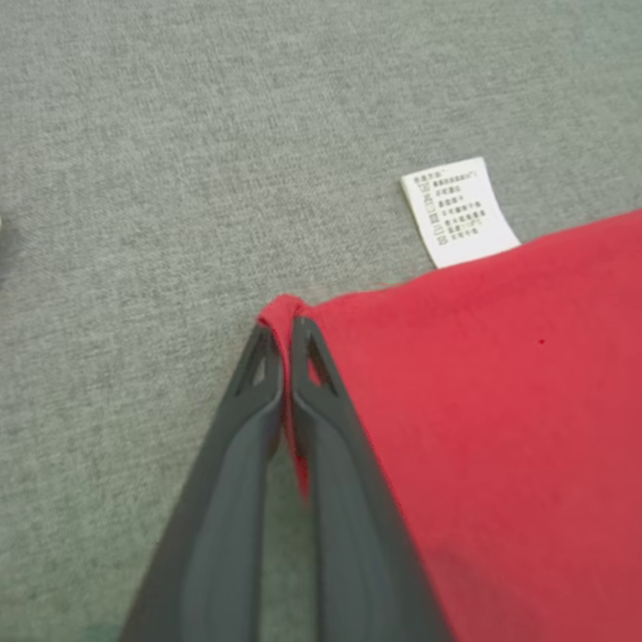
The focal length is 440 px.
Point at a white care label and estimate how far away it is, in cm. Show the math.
Position in the image: (458, 212)
Endpoints: (442, 165), (477, 258)
Span in the image = sqrt((477 - 442)**2 + (258 - 165)**2) = 99 px
True span ~ 3.0 cm
Depth = focal length * true span / span in the image = 440 * 3.0 / 99 = 13.3 cm
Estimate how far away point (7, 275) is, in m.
0.107
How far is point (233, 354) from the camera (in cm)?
10.6
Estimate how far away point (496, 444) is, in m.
0.105
